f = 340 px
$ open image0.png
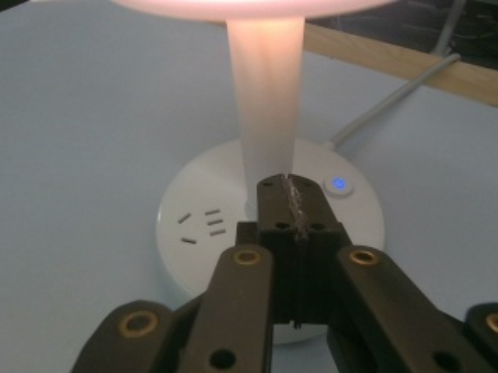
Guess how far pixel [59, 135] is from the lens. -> around 26.4 centimeters
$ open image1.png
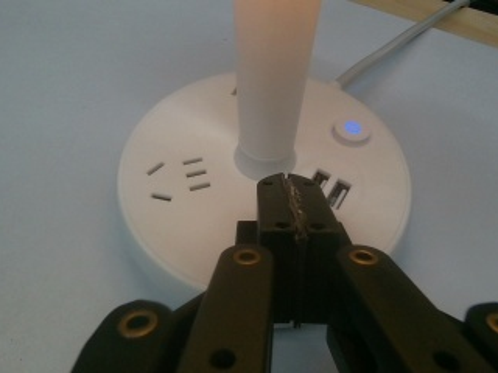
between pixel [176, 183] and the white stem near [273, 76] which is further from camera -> pixel [176, 183]
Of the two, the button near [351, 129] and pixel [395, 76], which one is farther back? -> pixel [395, 76]
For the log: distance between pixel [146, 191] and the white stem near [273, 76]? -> around 6.7 centimeters
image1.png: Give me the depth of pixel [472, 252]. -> around 14.7 centimeters
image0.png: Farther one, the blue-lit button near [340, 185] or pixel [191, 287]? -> the blue-lit button near [340, 185]
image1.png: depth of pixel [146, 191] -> around 12.6 centimeters
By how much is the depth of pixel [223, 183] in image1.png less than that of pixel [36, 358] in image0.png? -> 3.2 centimeters
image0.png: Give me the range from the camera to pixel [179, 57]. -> around 33.7 centimeters
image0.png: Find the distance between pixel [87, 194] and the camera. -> around 22.4 centimeters
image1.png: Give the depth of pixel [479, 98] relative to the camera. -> around 20.8 centimeters
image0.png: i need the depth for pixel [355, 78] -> around 30.4 centimeters
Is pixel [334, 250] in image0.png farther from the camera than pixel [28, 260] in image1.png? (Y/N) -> N
